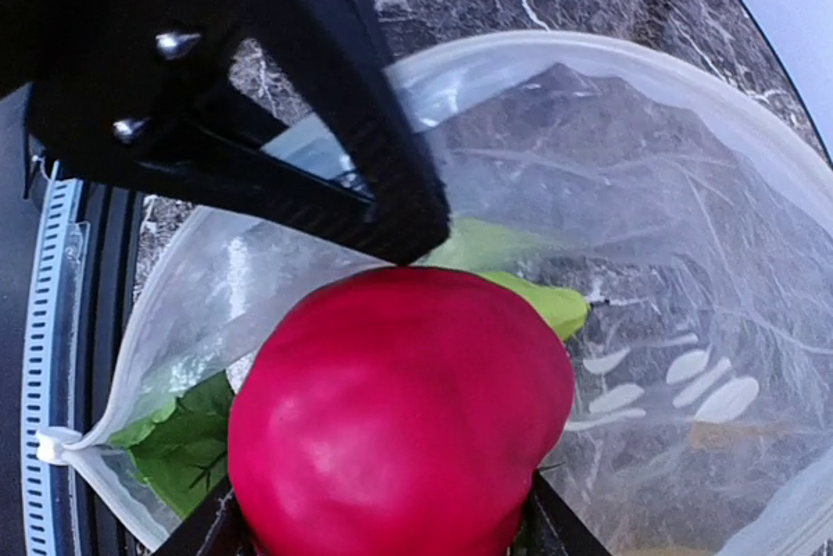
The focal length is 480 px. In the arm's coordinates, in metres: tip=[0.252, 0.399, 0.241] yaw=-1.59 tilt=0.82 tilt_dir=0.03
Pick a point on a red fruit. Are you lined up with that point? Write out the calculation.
Red fruit: at (401, 406)
Going straight down, the gripper lands at: (383, 492)
Offset right in the image ~ 0.005 m
Offset up in the image ~ 0.017 m
Image right, in the arm's axes = (cos(yaw), sin(yaw)) = (cos(-1.59), sin(-1.59)) = (-0.019, -1.000)
Image up, in the arm's axes = (-sin(yaw), cos(yaw)) = (1.000, -0.019)
Move = offset right * image right + offset up * image up = 0.005 * (-0.019, -1.000) + 0.017 * (1.000, -0.019) = (0.017, -0.005) m
Target = tip + move = (0.252, 0.399) + (0.017, -0.005) = (0.269, 0.394) m
Distance to move = sqrt(0.017**2 + (-0.005)**2) = 0.018 m
Lined up (within 0.02 m)? 0.018 < 0.02, so yes
